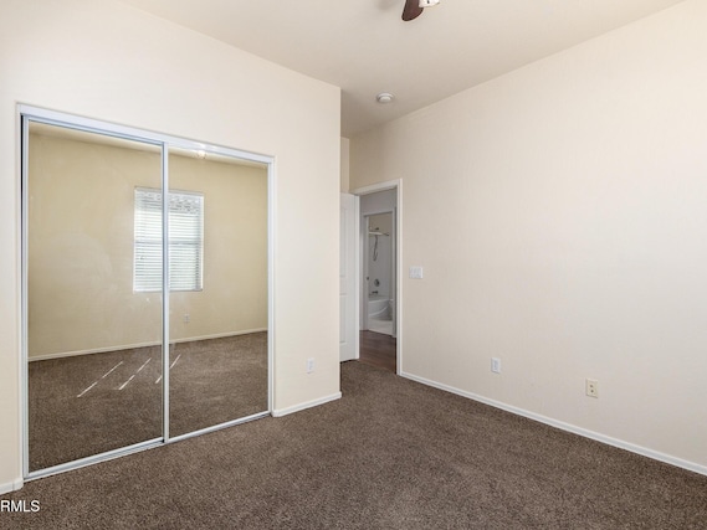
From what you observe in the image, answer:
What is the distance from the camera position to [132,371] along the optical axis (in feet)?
8.13

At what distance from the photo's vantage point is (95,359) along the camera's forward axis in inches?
93.1

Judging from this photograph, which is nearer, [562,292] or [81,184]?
[81,184]

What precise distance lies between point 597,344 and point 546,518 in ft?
4.37

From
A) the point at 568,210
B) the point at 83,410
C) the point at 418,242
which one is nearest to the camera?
the point at 83,410

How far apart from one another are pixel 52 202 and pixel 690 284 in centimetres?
383

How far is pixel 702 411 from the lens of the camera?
7.38 feet

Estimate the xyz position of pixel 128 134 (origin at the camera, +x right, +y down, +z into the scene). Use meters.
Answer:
(-1.44, -0.83, 2.35)

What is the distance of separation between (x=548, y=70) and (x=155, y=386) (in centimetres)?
373

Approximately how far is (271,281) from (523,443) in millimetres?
2189

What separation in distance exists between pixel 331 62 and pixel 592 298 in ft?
8.67

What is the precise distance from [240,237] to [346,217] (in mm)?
1909

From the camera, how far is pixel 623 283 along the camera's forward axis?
100 inches

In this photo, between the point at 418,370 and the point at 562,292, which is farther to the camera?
the point at 418,370

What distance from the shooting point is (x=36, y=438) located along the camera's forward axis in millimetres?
2108

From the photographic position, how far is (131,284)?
2416mm

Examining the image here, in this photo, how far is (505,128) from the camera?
10.4ft

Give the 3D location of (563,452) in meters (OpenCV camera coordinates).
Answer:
(1.39, 1.24, 2.47)

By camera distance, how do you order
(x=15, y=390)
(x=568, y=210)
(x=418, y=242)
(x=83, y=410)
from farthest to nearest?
1. (x=418, y=242)
2. (x=568, y=210)
3. (x=83, y=410)
4. (x=15, y=390)

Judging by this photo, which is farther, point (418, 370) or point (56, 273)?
point (418, 370)

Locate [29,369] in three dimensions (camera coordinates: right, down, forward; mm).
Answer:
(-1829, 588, 2069)

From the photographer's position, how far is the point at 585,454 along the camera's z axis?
244cm

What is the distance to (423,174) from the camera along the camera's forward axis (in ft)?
12.5
